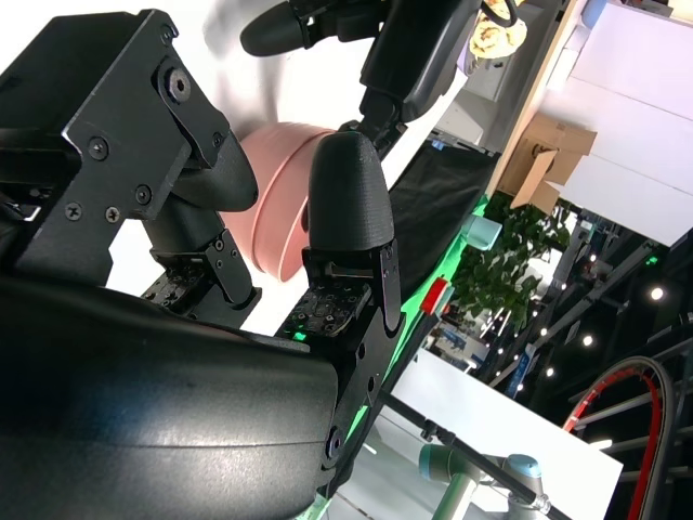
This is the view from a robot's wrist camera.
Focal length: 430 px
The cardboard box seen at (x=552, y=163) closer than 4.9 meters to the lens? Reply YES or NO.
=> YES
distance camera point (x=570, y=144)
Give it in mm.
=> about 2035 millimeters
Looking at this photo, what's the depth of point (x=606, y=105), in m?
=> about 1.934 meters
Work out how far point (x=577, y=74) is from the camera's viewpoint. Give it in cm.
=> about 188.6 centimeters
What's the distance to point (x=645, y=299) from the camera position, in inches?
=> about 174.9 inches
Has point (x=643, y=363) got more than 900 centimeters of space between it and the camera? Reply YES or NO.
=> NO
